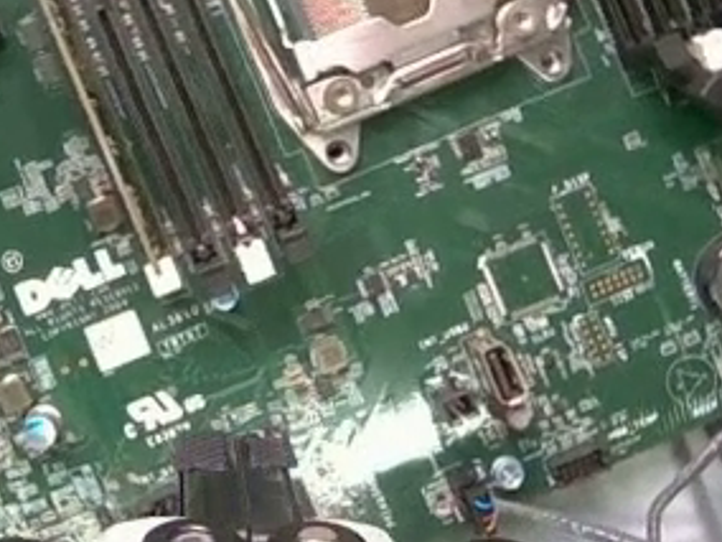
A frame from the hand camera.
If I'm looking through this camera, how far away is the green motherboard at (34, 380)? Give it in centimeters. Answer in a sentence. Looking through the camera, the green motherboard at (34, 380) is about 23.8cm away.
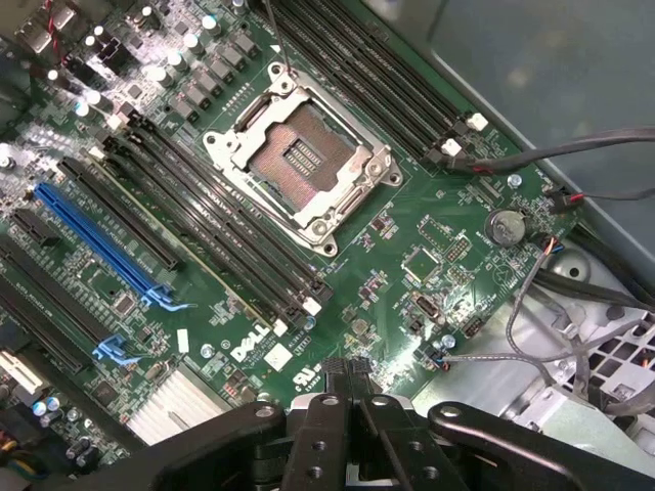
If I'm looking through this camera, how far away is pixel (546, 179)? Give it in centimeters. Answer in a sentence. Looking through the camera, pixel (546, 179) is about 23.6cm away.
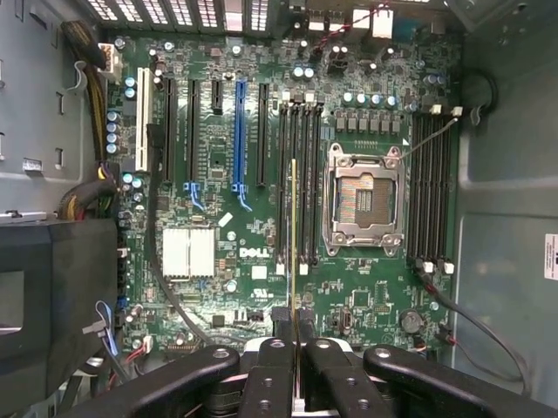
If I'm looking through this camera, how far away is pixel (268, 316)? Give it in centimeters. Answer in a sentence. Looking through the camera, pixel (268, 316) is about 31.6cm away.
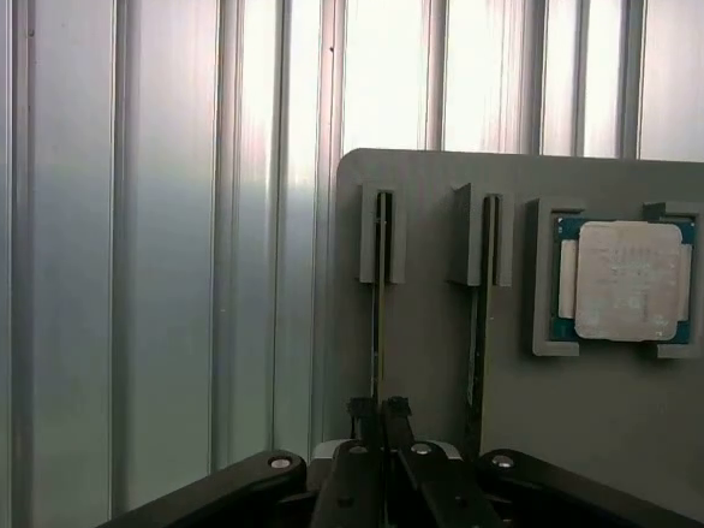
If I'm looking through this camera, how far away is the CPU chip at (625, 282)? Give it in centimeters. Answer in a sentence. Looking through the camera, the CPU chip at (625, 282) is about 16.8cm away.
